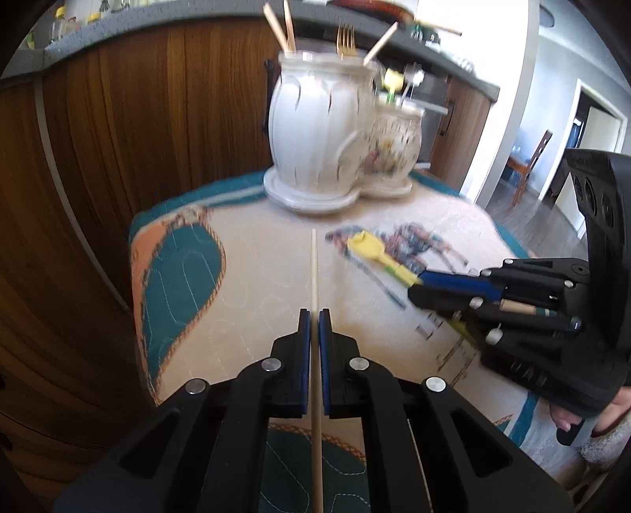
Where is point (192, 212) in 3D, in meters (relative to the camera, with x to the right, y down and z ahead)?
(-0.117, -0.046, 0.215)

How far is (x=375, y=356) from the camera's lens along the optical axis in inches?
5.57

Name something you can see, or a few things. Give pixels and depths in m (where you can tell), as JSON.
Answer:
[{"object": "quilted horse-print cloth", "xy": [256, 276], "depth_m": 0.176}, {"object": "spoon", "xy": [365, 247], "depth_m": 0.168}, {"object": "holder", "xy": [316, 130], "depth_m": 0.164}, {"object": "thin wooden chopstick", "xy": [314, 268]}]

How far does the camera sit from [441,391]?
60 mm

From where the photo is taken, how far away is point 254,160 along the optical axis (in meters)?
0.47

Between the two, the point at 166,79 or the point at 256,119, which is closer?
the point at 166,79

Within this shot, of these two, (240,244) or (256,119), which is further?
(256,119)

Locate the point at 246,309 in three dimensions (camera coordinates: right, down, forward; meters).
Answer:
(-0.044, 0.034, 0.156)

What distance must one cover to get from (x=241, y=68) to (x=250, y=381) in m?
0.47

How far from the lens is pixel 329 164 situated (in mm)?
187

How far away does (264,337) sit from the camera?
0.470 feet

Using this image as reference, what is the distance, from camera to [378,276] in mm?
191

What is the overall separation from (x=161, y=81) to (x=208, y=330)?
0.41 m

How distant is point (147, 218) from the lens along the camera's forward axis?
8.34 inches

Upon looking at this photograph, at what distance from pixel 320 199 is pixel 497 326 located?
176 mm

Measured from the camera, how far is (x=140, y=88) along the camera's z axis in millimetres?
247

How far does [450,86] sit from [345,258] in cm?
81.9
